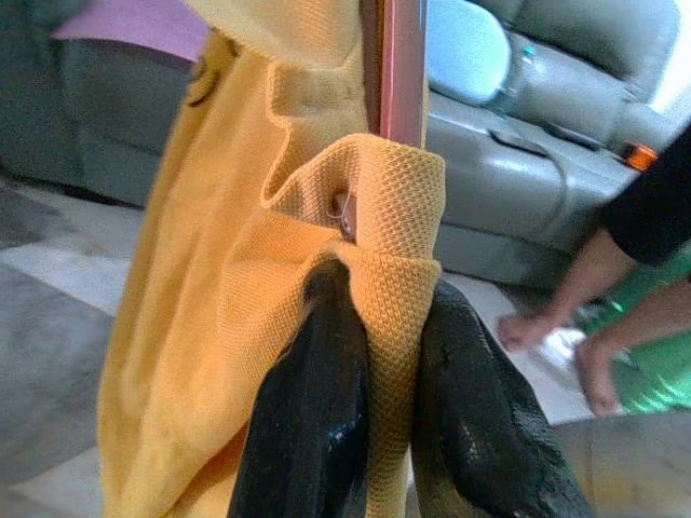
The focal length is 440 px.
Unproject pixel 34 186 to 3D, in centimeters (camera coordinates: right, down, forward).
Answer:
(-69.6, -16.6, 95.5)

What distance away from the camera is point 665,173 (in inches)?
35.74

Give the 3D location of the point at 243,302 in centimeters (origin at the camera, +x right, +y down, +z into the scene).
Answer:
(-2.8, 1.1, 11.5)

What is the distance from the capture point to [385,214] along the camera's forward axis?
0.070 metres

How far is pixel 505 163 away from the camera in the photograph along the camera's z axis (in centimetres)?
102.1

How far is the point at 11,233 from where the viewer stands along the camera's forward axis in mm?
871

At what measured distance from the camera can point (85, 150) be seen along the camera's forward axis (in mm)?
866

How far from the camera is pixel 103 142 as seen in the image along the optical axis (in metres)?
0.854

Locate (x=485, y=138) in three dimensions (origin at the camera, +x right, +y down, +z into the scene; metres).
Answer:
(0.330, -0.295, 1.048)

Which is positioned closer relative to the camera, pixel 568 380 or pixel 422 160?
pixel 422 160

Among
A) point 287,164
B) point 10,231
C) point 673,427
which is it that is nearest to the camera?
point 287,164

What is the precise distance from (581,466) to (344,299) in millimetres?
305

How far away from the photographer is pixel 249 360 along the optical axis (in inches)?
4.15

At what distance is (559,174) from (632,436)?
36.50 inches

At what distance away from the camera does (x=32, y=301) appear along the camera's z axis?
0.808 meters

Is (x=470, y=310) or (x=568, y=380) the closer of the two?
(x=470, y=310)

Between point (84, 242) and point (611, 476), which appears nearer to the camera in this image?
point (611, 476)

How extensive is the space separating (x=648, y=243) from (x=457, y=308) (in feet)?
3.559

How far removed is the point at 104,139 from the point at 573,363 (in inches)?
52.07

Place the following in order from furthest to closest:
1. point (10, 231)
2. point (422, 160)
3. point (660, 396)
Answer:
point (660, 396)
point (10, 231)
point (422, 160)

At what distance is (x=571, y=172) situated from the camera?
111.3 cm

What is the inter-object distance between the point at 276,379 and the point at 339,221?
0.034 meters

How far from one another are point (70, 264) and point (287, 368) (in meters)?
0.983
